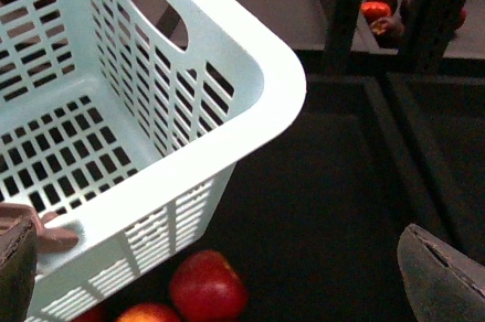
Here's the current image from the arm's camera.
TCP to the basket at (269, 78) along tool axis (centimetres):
10.0
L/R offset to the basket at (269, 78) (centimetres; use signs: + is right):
2.9
